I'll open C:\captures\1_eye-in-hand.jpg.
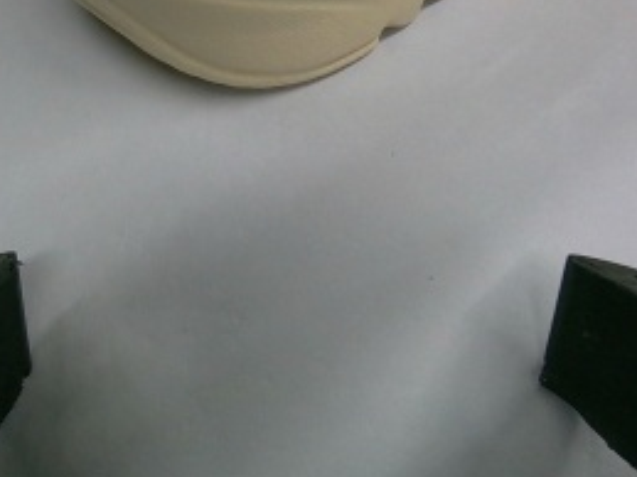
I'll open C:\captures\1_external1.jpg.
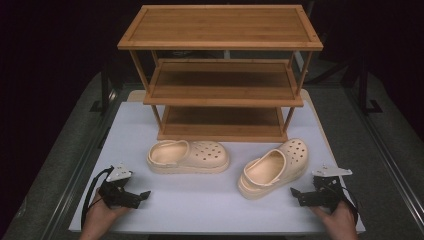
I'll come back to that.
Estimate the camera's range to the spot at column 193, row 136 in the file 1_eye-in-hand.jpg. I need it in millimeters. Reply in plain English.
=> From the look of it, the spot at column 193, row 136 in the file 1_eye-in-hand.jpg is 119 millimetres from the camera.
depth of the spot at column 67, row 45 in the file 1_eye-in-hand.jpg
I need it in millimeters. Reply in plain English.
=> The z-distance from the camera to the spot at column 67, row 45 in the file 1_eye-in-hand.jpg is 125 millimetres.
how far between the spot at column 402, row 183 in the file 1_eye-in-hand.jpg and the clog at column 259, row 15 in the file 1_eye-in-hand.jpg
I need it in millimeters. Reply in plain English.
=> Straight-line distance, the spot at column 402, row 183 in the file 1_eye-in-hand.jpg to the clog at column 259, row 15 in the file 1_eye-in-hand.jpg: 47 millimetres.
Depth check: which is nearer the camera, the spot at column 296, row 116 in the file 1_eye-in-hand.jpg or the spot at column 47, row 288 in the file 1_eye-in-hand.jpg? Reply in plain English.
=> In the comparison between the spot at column 296, row 116 in the file 1_eye-in-hand.jpg and the spot at column 47, row 288 in the file 1_eye-in-hand.jpg, the closer to the camera is the spot at column 47, row 288 in the file 1_eye-in-hand.jpg.
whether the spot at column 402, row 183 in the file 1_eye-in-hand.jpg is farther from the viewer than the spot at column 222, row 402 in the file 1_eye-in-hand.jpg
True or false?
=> True.
